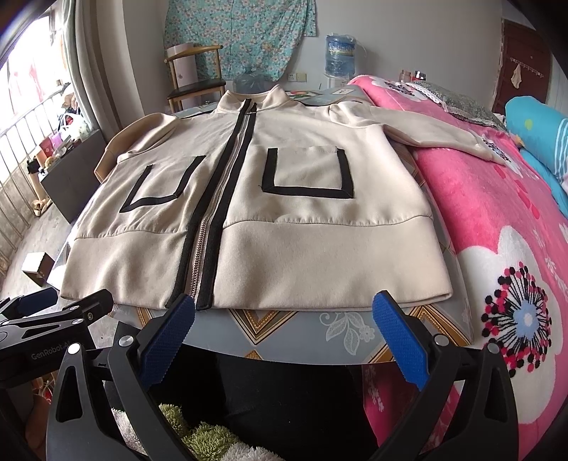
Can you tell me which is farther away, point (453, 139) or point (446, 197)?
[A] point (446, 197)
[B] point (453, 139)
B
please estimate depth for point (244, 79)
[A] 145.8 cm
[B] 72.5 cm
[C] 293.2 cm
A
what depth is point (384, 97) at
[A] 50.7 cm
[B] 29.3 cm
A
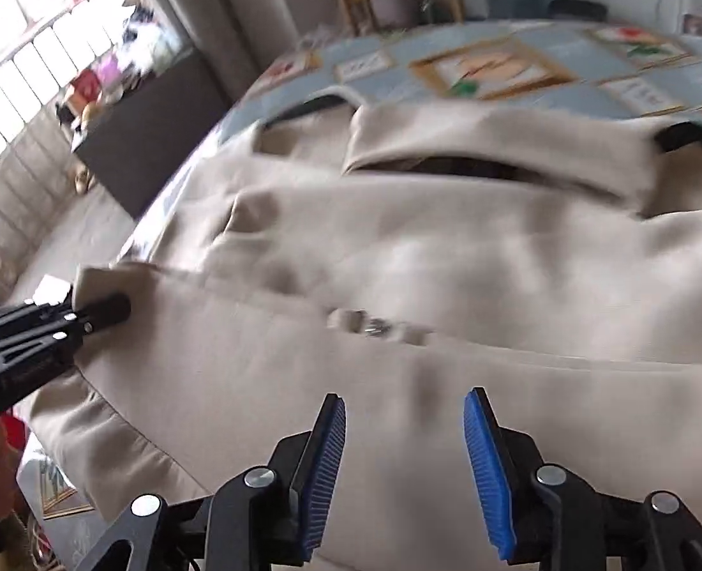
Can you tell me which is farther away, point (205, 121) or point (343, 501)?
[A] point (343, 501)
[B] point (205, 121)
B
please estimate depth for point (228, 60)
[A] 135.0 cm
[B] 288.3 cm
A
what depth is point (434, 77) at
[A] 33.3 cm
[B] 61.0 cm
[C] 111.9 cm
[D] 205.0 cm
A
